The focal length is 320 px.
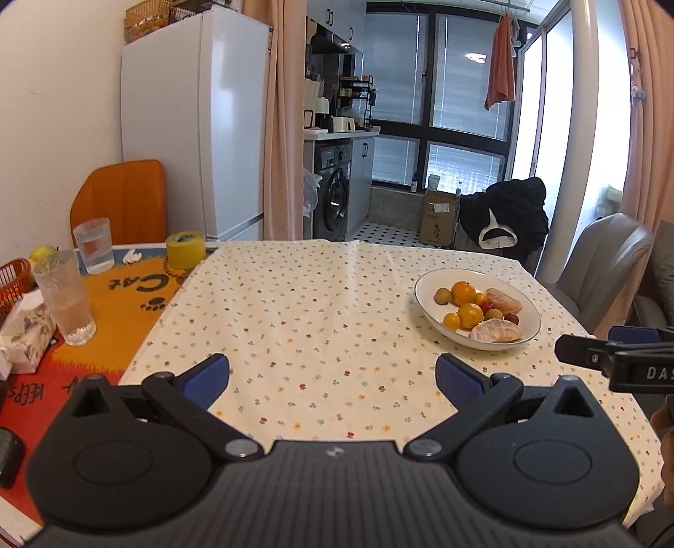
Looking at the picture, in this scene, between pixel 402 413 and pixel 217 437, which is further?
pixel 402 413

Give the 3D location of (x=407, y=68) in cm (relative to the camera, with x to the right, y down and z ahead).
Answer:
(69.1, -198.6, 238.4)

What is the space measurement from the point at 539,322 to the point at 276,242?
1.749 ft

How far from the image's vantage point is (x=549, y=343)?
0.400 m

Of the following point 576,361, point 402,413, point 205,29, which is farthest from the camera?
point 205,29

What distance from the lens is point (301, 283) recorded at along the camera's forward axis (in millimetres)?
525

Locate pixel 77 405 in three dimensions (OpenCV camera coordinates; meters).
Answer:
(-0.072, 0.035, 0.061)

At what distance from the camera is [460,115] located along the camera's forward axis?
7.845ft

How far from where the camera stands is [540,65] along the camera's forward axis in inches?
54.82

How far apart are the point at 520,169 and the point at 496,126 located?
559 millimetres

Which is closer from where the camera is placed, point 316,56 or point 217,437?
point 217,437

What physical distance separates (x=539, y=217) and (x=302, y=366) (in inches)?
50.68

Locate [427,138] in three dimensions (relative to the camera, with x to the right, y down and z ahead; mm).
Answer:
(863, -1322, 2600)

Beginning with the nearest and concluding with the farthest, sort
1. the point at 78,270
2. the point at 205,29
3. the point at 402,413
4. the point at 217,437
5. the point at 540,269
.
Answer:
the point at 217,437 → the point at 402,413 → the point at 78,270 → the point at 205,29 → the point at 540,269

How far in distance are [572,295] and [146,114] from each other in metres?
1.922

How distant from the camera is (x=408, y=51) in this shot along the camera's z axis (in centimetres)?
229.6

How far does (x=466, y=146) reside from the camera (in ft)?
8.152

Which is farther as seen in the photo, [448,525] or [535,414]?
[535,414]

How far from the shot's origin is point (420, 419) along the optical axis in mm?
295

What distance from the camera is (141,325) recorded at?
400 millimetres

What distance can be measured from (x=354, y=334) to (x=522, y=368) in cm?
23.9

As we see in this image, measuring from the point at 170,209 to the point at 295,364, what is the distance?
0.978m

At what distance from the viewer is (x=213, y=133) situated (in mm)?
902
